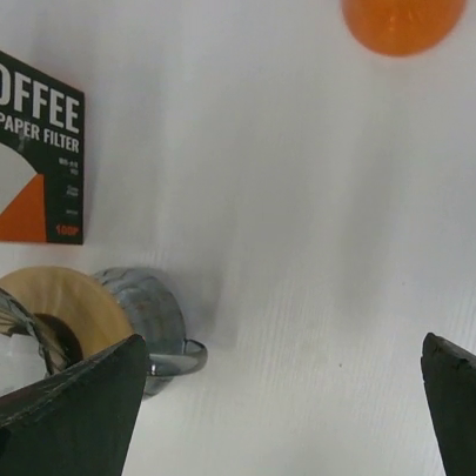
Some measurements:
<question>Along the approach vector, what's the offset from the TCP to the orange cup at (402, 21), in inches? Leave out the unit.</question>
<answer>10.9</answer>
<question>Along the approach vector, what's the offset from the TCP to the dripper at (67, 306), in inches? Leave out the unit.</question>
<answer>3.5</answer>
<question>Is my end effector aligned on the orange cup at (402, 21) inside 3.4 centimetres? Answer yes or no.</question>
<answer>No.</answer>
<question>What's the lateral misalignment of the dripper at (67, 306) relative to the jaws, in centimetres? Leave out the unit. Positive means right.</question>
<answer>-13.5</answer>
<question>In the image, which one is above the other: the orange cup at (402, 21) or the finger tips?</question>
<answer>The orange cup at (402, 21).</answer>
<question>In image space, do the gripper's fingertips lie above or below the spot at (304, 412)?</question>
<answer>Above.</answer>
